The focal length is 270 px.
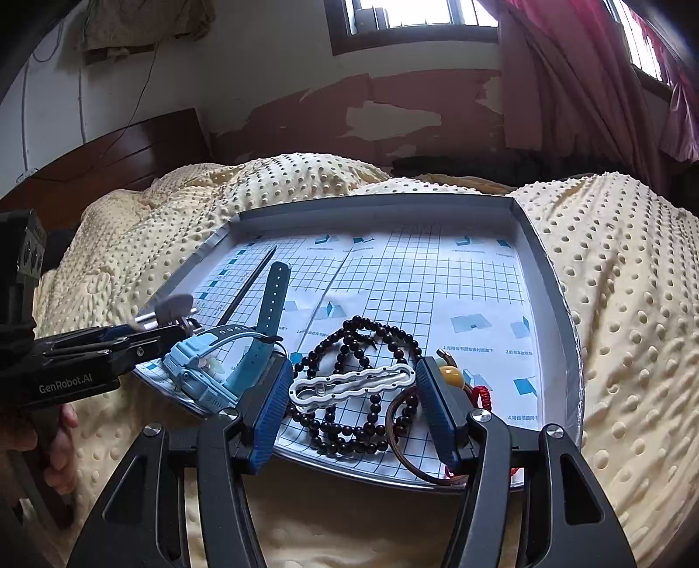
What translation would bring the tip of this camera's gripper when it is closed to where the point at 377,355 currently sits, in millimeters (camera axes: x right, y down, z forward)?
(15, 1, 33)

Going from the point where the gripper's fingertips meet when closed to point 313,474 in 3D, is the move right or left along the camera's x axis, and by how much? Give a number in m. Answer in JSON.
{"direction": "left", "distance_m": 0.020}

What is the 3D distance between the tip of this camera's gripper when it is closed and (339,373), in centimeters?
3.2

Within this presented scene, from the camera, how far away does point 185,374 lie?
0.374ft

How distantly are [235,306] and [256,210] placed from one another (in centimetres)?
15.9

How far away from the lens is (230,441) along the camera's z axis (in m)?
0.067

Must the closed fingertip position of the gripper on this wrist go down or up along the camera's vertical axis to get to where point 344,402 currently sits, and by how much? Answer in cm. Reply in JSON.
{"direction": "down", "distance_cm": 2.5}

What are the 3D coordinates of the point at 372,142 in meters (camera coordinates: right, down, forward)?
(0.086, -0.605, 0.943)

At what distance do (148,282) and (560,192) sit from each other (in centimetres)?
52.3

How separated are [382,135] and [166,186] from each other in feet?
2.633

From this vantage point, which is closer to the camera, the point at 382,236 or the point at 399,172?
the point at 382,236

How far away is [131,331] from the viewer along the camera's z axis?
0.501 feet

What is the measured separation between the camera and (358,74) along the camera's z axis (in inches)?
30.55

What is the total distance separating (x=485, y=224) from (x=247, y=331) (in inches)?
9.00

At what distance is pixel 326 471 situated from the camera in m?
0.091

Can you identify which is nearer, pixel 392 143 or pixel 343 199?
pixel 343 199

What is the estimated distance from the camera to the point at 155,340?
13.9 cm

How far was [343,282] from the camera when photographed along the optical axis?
0.225 meters

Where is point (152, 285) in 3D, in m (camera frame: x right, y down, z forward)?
(-0.236, -0.011, 0.256)

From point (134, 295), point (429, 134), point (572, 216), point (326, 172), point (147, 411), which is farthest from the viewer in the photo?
point (429, 134)

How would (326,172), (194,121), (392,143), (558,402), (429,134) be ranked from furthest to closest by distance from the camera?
(194,121), (392,143), (429,134), (326,172), (558,402)

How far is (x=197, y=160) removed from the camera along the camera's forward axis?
1149mm

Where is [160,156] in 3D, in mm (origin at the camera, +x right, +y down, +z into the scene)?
(-942, -685, 943)

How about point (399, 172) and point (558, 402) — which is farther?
point (399, 172)

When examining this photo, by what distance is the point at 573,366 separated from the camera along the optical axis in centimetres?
9.5

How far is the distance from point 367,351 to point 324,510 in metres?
0.099

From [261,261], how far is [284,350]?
0.441 ft
